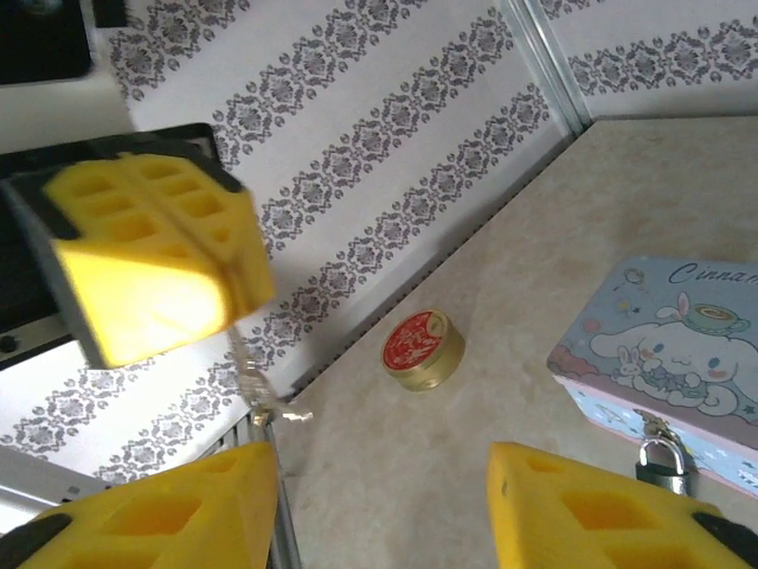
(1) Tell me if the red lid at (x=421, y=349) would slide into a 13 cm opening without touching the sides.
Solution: Yes
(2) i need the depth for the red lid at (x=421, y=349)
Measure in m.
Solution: Maybe 0.540 m.
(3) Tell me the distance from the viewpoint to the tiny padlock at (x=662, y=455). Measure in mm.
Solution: The camera is 307 mm from the tiny padlock at (x=662, y=455).
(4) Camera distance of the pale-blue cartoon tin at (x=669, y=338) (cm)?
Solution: Somewhere near 31.4 cm.
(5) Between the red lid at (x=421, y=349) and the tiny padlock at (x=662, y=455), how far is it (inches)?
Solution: Looks like 10.8 in.
